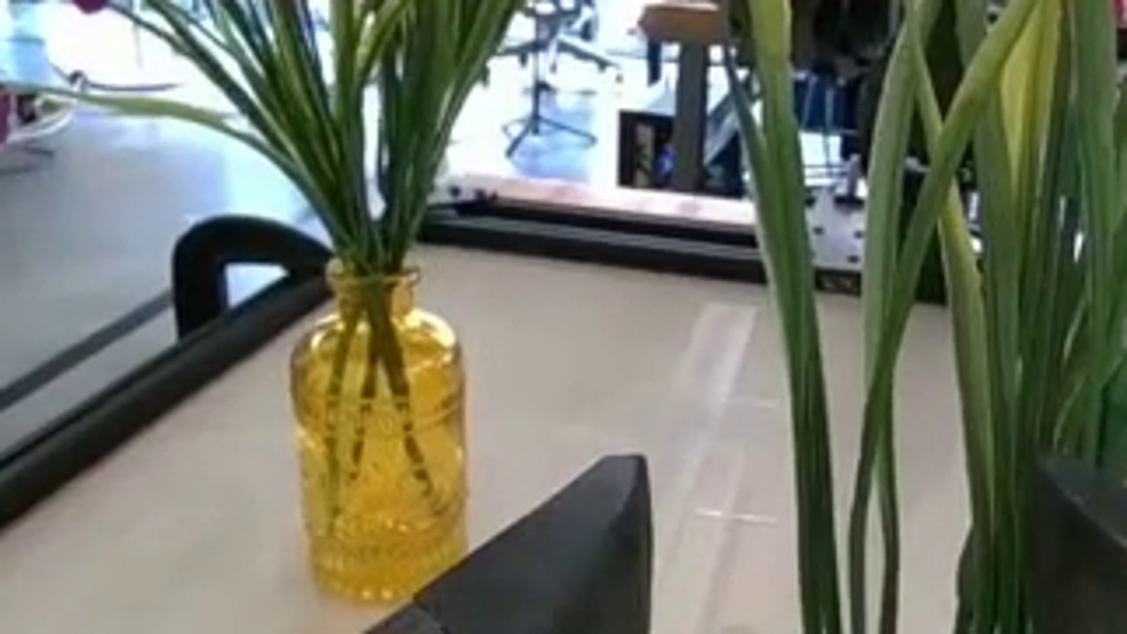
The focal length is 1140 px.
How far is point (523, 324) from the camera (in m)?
0.689
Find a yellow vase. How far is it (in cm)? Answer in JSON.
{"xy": [376, 425], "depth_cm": 42.0}
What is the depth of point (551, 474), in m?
0.532
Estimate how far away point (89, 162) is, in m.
3.292
